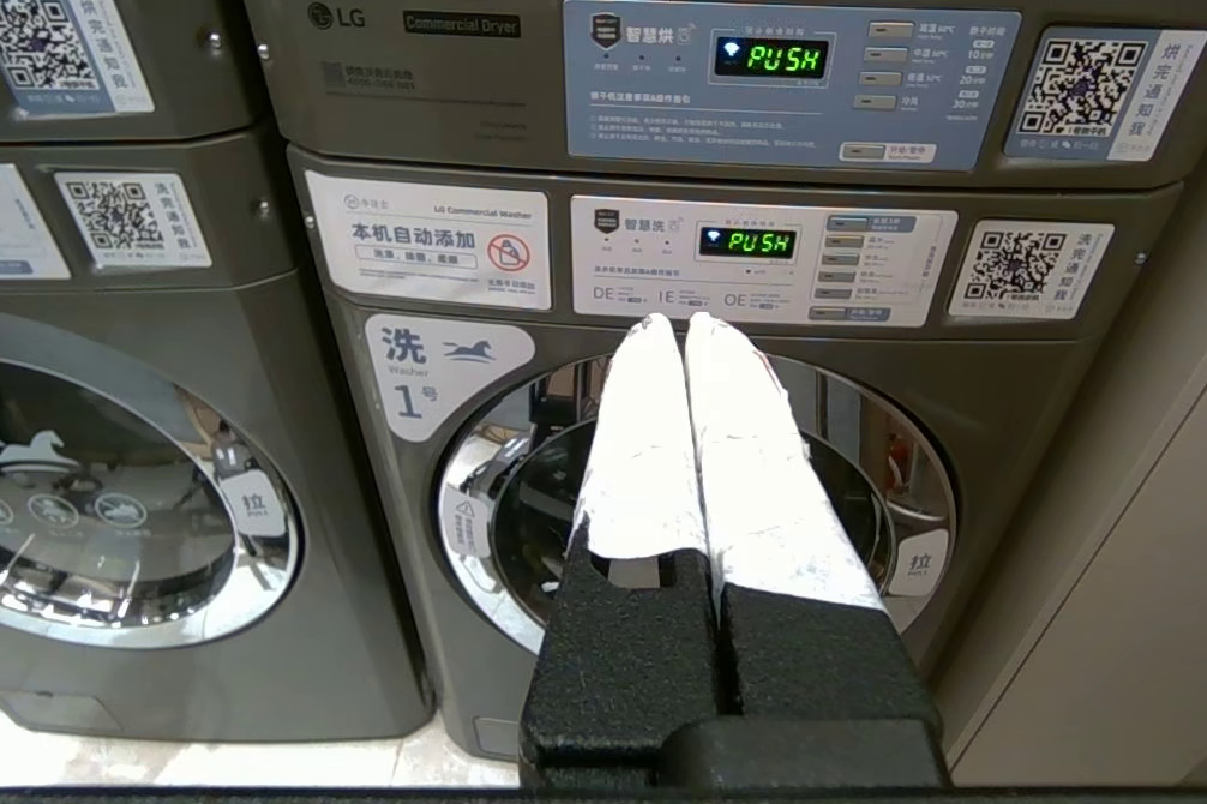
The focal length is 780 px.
A gripper closing on the dryer panel at pixel (781,85) needs an opening of about 10 cm.
Of the washer panel at pixel (760,258) and the dryer panel at pixel (781,85), the shallower in depth is the dryer panel.
In real life, the dryer panel at pixel (781,85) is about 28 cm long.
